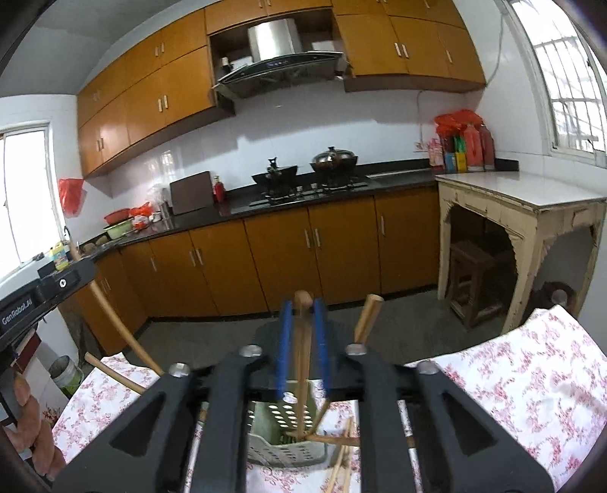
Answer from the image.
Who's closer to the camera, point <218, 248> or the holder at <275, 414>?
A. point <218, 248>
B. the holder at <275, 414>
B. the holder at <275, 414>
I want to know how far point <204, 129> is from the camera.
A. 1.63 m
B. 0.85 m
A. 1.63 m
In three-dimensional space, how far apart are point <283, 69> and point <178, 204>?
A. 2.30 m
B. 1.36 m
B. 1.36 m
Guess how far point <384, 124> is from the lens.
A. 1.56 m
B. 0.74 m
A. 1.56 m
